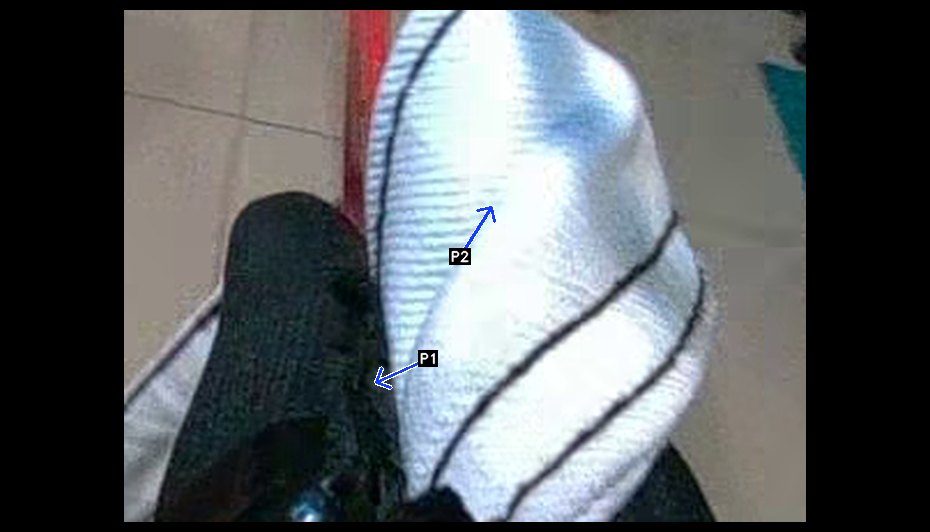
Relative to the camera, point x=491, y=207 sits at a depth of 0.06 m.
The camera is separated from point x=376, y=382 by 0.07 m.
